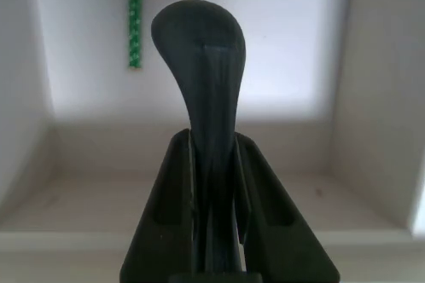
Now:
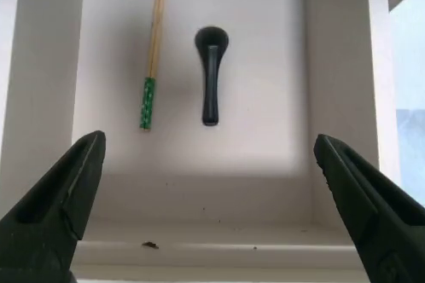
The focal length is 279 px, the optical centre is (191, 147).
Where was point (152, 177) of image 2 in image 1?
[150, 125]
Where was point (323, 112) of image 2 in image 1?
[364, 47]
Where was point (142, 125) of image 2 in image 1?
[132, 63]
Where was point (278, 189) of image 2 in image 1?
[293, 133]
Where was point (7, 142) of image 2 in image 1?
out of view
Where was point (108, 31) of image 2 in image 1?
out of view
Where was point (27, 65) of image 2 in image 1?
out of view
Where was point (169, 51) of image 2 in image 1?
out of view
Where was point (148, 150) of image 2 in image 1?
[142, 92]
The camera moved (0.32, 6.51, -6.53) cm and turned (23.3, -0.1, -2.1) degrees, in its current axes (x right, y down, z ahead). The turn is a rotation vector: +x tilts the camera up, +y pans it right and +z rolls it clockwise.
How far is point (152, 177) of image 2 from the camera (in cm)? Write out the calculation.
Match in image 1: (150, 125)
Lens distortion: small
Corrected for the turn = (150, 125) rotated by (-23.3, 0.1, 2.1) degrees = (147, 240)
Parallax in y = 240 - 177 = 63 px
Pixels from centre = 240 - 147 = 93 px
Depth = (focal length * move down - pixels from centre * move ahead) / parallax = (279 * 6.51 - 93 * (-6.53)) / 63 = (1816.29 - (-607.29)) / 63 = 2423.58 / 63 = 38.5 cm
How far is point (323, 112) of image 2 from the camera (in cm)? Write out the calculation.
Match in image 1: (364, 47)
Lens distortion: small
Corrected for the turn = (364, 47) rotated by (-23.3, 0.1, 2.1) degrees = (357, 170)
Parallax in y = 170 - 112 = 58 px
Pixels from centre = 170 - 147 = 23 px
Depth = (focal length * move down - pixels from centre * move ahead) / parallax = (279 * 6.51 - 23 * (-6.53)) / 58 = (1816.29 - (-150.19)) / 58 = 1966.48 / 58 = 33.9 cm
